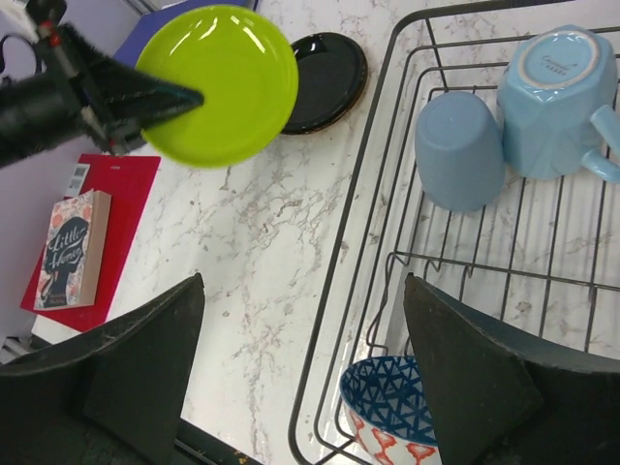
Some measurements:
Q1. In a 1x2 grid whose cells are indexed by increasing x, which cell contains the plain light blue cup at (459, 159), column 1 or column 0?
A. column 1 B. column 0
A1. A.

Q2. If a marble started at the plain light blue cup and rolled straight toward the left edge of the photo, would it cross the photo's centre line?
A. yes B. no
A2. A.

